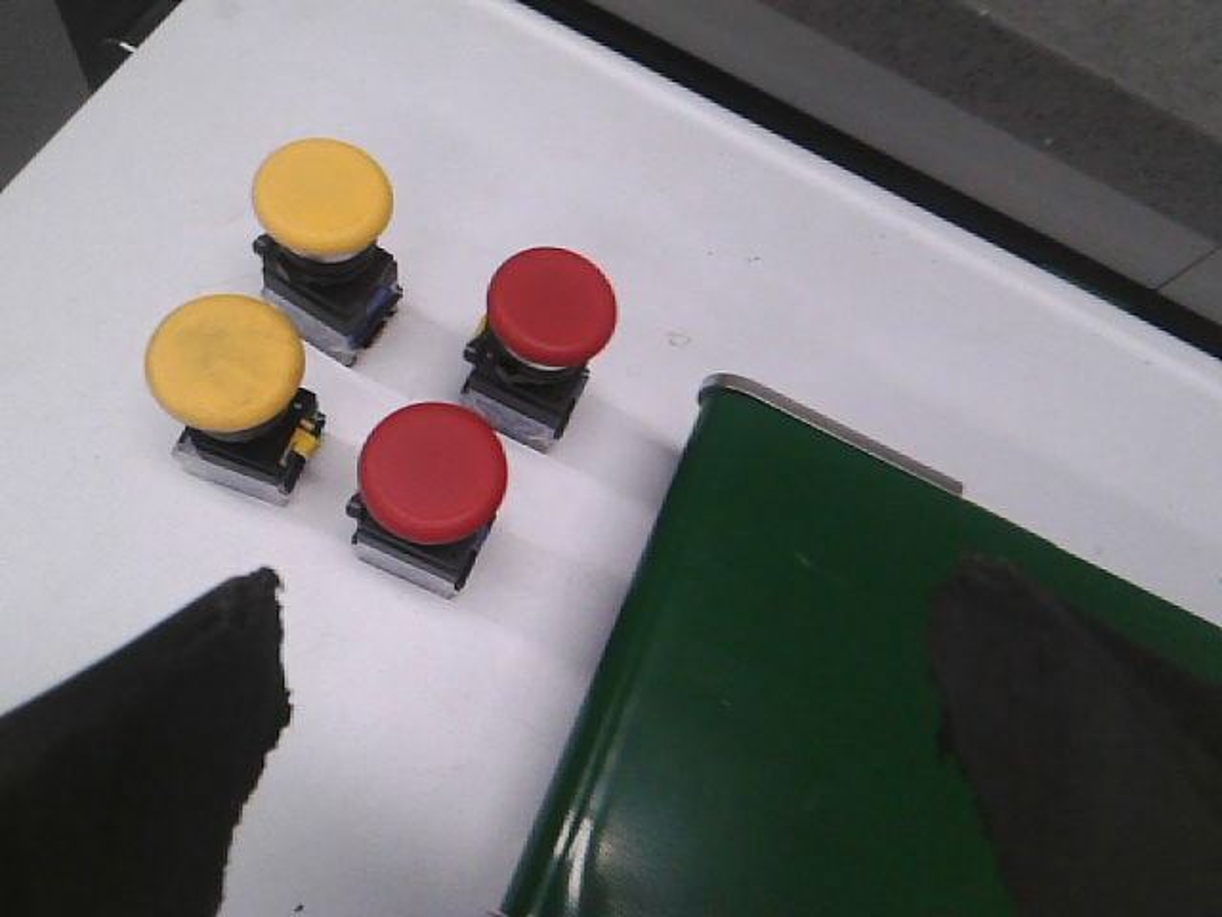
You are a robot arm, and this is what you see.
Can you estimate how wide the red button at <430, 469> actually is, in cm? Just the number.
3.7

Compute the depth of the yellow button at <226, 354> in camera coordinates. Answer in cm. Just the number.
24.0

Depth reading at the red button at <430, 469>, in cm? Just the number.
23.9

